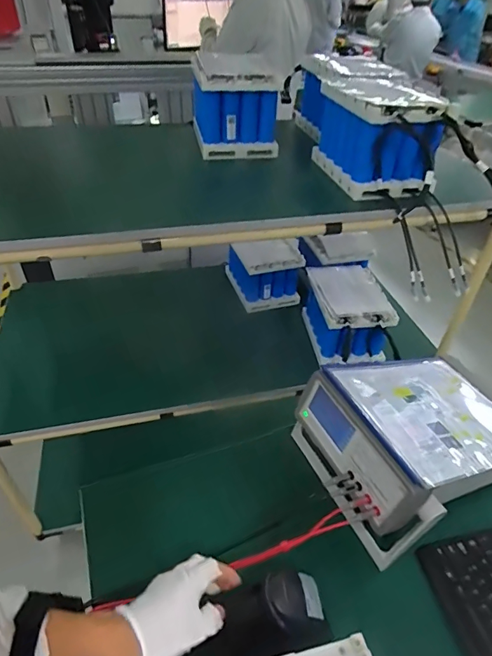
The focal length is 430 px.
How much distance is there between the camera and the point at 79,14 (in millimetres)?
1289

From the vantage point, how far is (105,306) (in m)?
1.404

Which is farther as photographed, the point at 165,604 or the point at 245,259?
the point at 245,259

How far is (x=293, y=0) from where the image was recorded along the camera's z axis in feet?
5.034

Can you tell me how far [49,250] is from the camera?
2.251 ft

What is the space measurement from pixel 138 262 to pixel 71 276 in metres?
0.244

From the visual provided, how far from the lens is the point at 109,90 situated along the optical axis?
125.4cm

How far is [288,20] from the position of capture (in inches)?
62.06

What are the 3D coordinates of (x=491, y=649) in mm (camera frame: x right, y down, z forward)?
(315, 413, 548)

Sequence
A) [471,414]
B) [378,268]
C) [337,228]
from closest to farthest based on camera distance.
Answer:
[471,414], [337,228], [378,268]

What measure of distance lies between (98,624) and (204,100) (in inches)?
34.28

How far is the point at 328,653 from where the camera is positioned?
437 millimetres

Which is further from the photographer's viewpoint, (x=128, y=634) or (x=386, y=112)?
(x=386, y=112)

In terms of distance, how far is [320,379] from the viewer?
67.6 centimetres

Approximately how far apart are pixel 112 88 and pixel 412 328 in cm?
108.9

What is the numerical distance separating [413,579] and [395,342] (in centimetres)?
53.7

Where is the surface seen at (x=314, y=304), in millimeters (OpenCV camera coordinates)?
(187, -65, 1169)

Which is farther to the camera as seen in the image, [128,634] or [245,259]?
[245,259]

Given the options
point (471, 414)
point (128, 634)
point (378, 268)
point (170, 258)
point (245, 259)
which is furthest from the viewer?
point (170, 258)

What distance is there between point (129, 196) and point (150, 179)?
0.082 m

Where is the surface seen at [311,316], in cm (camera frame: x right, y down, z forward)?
(18.2, -3.3, 118.1)

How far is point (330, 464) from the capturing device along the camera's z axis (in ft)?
2.112

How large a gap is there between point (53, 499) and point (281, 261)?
0.948 metres
